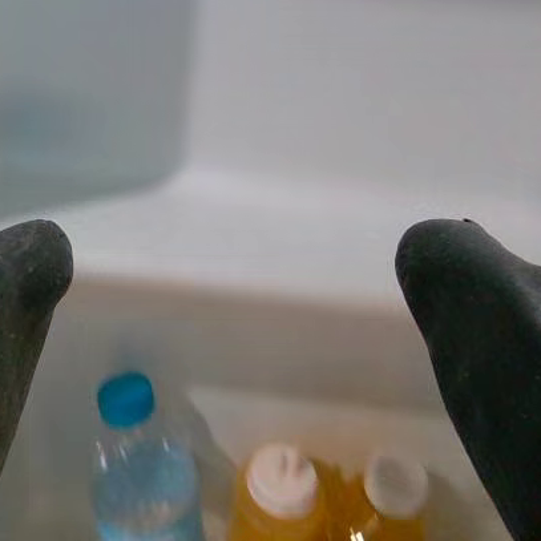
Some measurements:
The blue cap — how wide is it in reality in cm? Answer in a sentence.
In reality, the blue cap is 3 cm wide.
